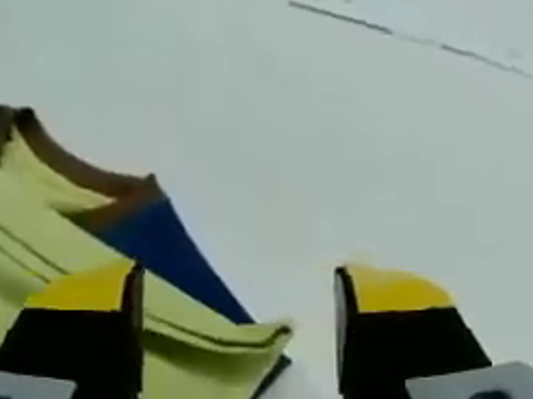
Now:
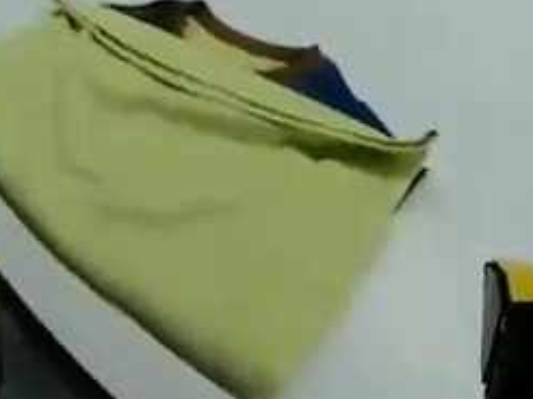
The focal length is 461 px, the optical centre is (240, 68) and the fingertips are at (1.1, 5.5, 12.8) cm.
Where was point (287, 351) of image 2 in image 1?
out of view
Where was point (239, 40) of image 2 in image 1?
[65, 163]
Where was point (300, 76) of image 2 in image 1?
[123, 220]
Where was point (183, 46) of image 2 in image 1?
out of view
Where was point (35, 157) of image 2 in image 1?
out of view
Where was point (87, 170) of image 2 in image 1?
out of view
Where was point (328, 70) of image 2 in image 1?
[162, 210]
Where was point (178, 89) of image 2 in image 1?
out of view
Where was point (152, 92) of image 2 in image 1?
out of view
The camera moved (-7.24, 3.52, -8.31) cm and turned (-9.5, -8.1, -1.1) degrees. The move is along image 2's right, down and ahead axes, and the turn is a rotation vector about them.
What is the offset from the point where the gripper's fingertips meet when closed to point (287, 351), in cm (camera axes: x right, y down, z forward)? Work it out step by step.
Same point in image 1: out of view, so can't triangulate
Estimated depth ≈ 18.7 cm
Right of the camera ≈ 2.2 cm
Down from the camera ≈ 13.4 cm
Offset = (right, down, depth) - fingertips = (2.2, 13.4, 18.7) - (1.1, 5.5, 12.8) = (1.1, 7.9, 5.9) cm
Between the fingers? no
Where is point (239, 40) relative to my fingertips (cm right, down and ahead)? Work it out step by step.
Same point in image 1: (65, 163)
Lens distortion: too large to triangulate
Estimated depth ≈ 37.6 cm
Right of the camera = (x - centre x) × depth / focal length = (239 - 240) × 37.6 / 461 = -0.1 cm
Down from the camera = (y - centre y) × depth / focal length = (40 - 68) × 37.6 / 461 = -2.3 cm
Offset = (right, down, depth) - fingertips = (-0.1, -2.3, 37.6) - (1.1, 5.5, 12.8) = (-1.2, -7.8, 24.8) cm
Between the fingers? no
